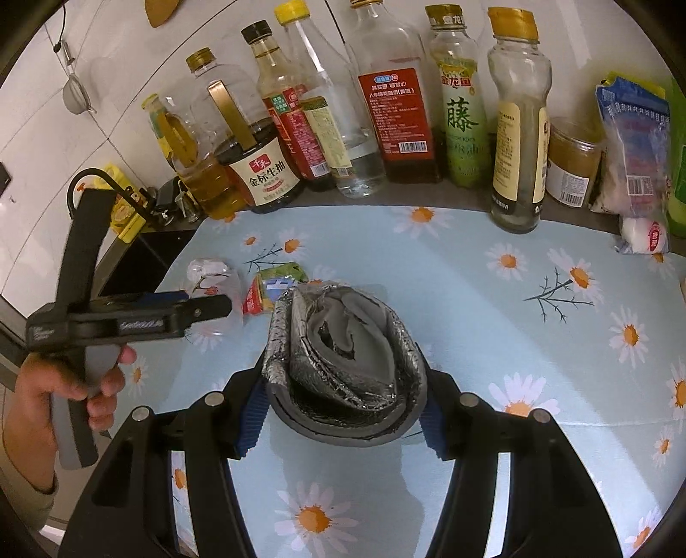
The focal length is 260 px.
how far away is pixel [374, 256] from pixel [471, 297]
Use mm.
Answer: 100
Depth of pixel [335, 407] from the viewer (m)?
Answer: 0.091
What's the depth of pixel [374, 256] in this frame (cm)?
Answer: 25.1
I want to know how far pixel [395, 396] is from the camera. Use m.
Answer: 0.091
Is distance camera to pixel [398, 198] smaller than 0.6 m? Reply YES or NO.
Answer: YES.
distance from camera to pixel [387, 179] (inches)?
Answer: 12.0
